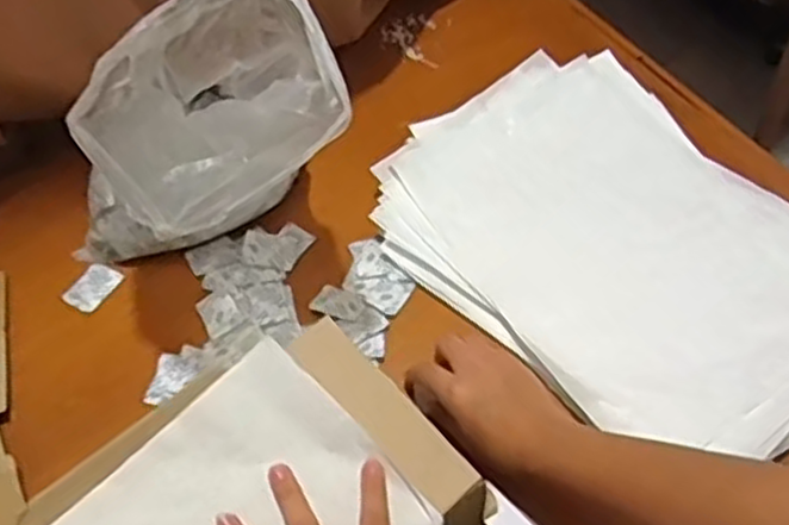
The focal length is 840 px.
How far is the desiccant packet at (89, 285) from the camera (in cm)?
67.5
